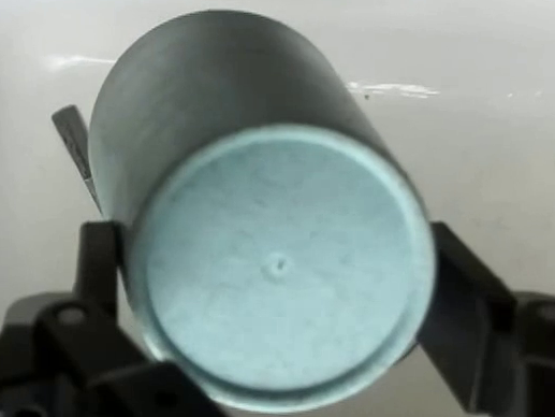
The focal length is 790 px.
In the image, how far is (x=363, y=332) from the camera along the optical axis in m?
0.159

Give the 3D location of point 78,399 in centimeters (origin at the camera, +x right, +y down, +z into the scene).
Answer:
(-2.7, 2.6, 10.4)

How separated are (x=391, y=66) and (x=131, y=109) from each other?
261mm

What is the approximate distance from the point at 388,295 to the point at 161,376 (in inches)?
2.67

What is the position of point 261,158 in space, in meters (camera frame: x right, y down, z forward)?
(-0.003, -0.009, 0.147)

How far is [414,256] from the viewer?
157mm

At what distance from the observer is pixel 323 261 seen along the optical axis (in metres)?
0.154

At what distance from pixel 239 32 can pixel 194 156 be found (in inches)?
2.24

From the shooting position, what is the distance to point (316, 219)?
152mm

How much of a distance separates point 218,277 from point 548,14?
0.940ft

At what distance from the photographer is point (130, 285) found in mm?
148

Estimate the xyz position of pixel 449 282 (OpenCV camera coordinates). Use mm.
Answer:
(30, 13, 153)

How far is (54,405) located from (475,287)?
74 mm

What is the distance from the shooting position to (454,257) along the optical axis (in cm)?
15.5

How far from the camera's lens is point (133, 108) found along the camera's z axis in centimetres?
17.8

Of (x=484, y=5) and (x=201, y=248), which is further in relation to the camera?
(x=484, y=5)

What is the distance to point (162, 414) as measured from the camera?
9.3cm

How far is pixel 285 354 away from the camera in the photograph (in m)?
0.158

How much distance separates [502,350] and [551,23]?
293mm
